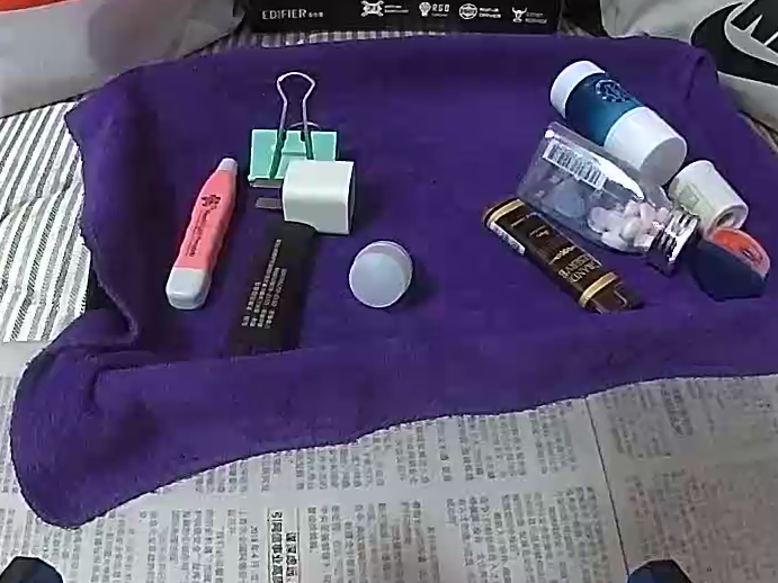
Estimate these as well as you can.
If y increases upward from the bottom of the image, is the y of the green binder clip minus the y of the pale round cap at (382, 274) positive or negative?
positive
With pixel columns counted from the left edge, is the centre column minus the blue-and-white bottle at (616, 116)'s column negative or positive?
negative
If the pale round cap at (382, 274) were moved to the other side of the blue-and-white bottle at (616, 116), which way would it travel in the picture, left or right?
right
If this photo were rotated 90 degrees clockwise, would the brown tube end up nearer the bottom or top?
bottom
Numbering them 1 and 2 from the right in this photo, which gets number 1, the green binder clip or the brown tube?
the brown tube
